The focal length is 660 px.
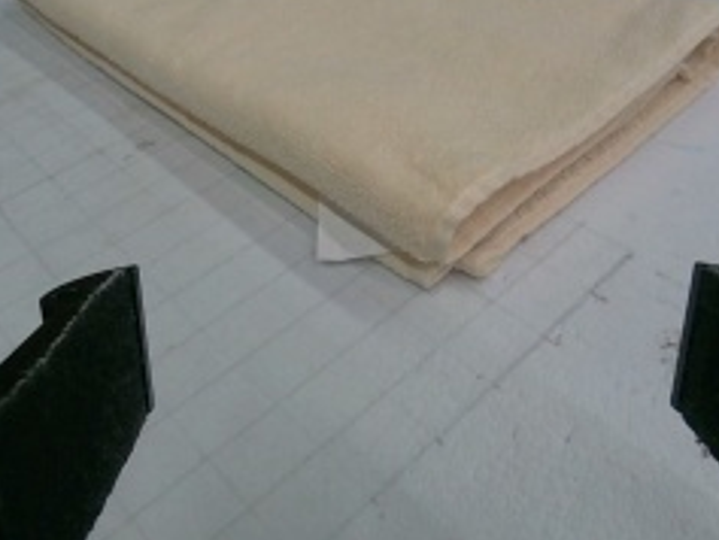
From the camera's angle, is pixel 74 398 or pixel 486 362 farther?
pixel 486 362

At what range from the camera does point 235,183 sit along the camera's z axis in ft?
0.846

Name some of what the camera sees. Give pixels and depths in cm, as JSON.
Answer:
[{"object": "small white tag", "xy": [341, 238], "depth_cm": 22.4}, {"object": "towel", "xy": [383, 65], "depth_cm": 26.4}]

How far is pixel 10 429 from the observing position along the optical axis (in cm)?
6.5

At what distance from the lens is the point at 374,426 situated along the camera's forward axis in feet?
0.583

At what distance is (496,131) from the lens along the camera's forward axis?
0.731 ft

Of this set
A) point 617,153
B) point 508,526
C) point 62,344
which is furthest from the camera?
point 617,153

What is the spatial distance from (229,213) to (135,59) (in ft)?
0.330

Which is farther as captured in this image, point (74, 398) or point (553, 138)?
point (553, 138)

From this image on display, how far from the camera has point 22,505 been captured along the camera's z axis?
6.6cm

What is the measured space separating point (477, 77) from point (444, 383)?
126 millimetres

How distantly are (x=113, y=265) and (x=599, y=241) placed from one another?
0.166 metres

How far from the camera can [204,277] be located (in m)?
0.222

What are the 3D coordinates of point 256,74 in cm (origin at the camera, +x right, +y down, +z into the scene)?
(-4.1, -7.7, 25.9)

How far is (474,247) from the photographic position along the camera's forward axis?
213 millimetres

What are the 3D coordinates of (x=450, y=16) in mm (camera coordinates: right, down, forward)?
(39, -110, 289)

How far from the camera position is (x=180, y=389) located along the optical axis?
191 millimetres

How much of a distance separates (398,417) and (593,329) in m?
0.064
